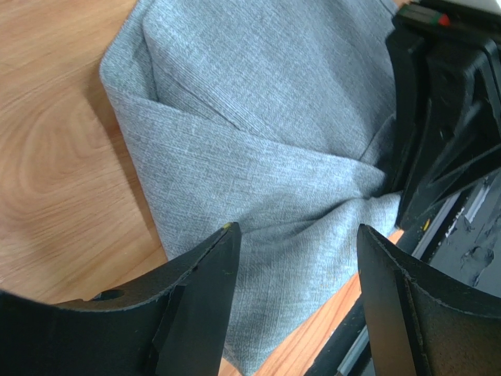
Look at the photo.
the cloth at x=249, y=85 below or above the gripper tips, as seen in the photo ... above
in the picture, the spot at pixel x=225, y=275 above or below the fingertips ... below
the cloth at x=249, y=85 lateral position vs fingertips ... 1.1 in to the left
